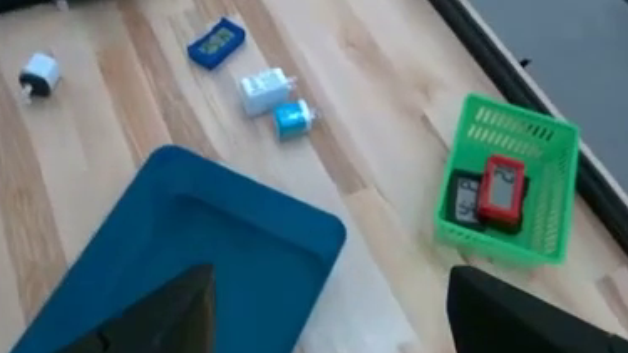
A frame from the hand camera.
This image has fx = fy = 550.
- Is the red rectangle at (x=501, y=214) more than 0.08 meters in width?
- No
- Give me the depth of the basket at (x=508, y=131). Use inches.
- Depth: 21.6 inches.
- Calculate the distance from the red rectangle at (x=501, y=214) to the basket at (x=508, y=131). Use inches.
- It comes to 3.9 inches.
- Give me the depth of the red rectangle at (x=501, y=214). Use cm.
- Roughly 50.3 centimeters from the viewpoint.
